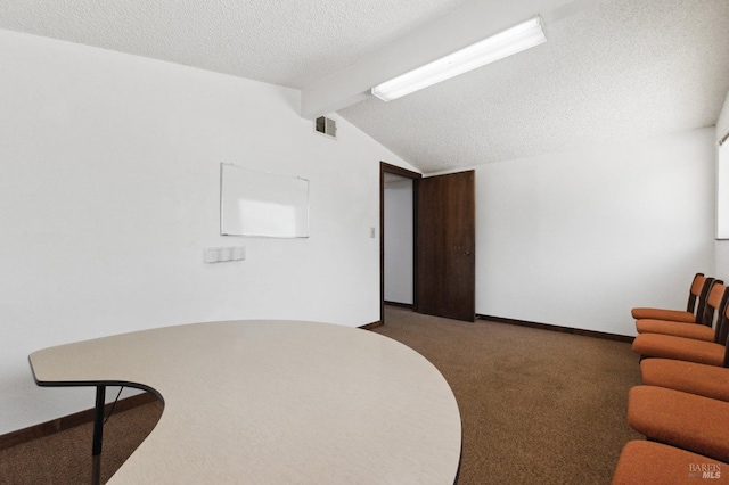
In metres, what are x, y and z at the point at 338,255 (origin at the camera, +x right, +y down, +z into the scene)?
(-0.30, 0.15, 3.76)

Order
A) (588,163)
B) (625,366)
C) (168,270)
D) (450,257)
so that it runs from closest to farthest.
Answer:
1. (168,270)
2. (625,366)
3. (588,163)
4. (450,257)

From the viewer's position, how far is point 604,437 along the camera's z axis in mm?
1881

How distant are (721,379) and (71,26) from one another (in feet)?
12.9

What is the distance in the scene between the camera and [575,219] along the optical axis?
396cm

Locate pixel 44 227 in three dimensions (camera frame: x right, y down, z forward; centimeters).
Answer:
(-192, -9, 192)

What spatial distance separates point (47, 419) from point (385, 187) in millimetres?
5076

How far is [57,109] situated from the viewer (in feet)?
6.47

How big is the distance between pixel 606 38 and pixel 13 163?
3861 mm

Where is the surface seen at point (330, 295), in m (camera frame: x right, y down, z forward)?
(-0.38, 0.61, 3.66)

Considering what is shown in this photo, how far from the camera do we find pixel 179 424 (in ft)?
2.35

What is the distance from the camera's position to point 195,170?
101 inches

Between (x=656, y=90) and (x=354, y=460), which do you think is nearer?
(x=354, y=460)

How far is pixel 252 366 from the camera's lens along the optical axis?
1037mm

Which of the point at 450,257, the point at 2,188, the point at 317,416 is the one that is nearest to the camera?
the point at 317,416

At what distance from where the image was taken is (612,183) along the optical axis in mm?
3717

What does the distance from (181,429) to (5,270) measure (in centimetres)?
199

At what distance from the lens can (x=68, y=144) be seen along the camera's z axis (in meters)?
2.00

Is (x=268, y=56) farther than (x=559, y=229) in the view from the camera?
No

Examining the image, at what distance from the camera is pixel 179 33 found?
211cm

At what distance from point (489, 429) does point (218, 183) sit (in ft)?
8.83

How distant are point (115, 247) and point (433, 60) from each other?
2581mm
